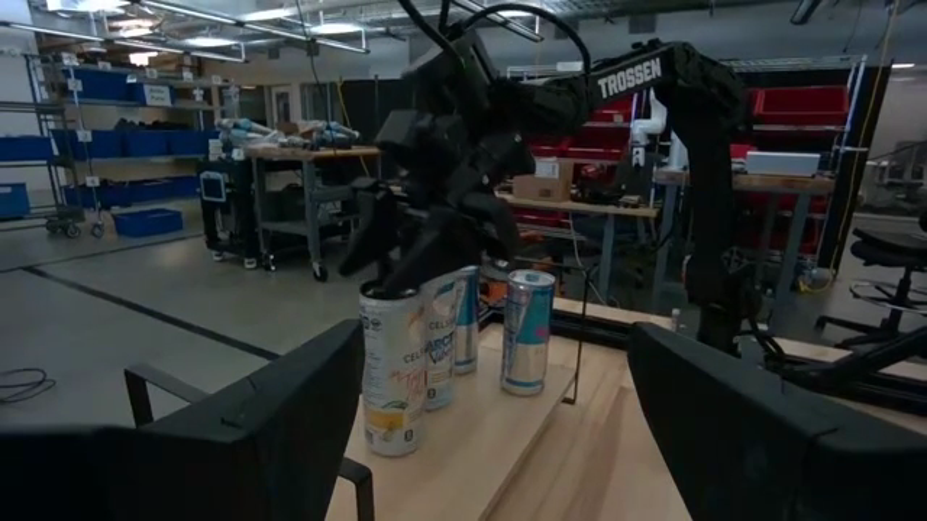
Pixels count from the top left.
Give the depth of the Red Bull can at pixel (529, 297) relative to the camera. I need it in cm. Roughly 50.0 cm.
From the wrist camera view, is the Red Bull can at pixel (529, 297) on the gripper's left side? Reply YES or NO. NO.
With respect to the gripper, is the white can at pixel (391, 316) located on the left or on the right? Left.
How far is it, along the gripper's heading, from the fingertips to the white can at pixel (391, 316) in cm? Roughly 25.4 cm.
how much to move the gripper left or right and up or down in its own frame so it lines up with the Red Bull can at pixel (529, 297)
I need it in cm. 5.5 cm right / 14.8 cm down.
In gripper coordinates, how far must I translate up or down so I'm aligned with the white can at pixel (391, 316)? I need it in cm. 11.7 cm down.
